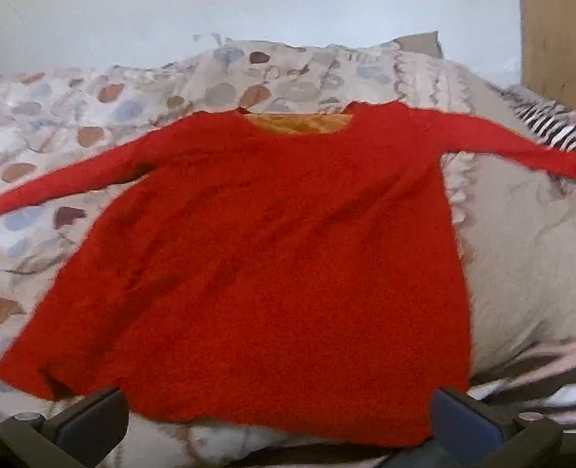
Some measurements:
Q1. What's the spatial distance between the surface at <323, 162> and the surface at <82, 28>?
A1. 163.0 centimetres

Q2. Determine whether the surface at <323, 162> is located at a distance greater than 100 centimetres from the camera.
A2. no

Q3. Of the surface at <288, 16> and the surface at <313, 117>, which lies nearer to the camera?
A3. the surface at <313, 117>

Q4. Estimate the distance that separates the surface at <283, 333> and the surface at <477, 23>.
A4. 162.5 centimetres

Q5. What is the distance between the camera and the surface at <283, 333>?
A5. 27.3 centimetres

